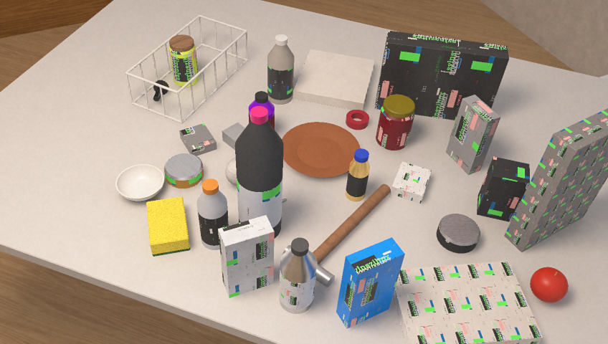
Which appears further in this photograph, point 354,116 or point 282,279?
point 354,116

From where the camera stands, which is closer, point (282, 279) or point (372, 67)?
point (282, 279)

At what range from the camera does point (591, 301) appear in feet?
3.62

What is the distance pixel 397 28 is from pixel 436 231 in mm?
2594

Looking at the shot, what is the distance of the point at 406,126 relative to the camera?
4.340 feet

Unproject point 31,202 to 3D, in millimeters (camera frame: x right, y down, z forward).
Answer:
(-580, 65, 1209)

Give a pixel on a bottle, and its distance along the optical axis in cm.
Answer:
(211, 213), 106.5 cm

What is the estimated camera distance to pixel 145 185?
1.25m

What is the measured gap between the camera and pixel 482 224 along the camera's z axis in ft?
4.03

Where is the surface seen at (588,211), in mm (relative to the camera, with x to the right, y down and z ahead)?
(635, 87, 1270)

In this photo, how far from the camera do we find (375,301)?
3.330 feet

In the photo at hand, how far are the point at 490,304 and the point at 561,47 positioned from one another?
9.082 ft

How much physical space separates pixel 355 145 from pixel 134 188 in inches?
20.41

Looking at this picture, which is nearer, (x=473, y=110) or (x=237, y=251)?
(x=237, y=251)

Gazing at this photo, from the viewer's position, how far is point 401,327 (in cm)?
104.2

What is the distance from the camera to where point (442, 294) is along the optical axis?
106.9 centimetres

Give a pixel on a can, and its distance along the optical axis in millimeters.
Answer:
(183, 170), 1248 millimeters

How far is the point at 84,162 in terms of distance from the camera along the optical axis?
1.30 m

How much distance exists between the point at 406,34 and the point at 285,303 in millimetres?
721
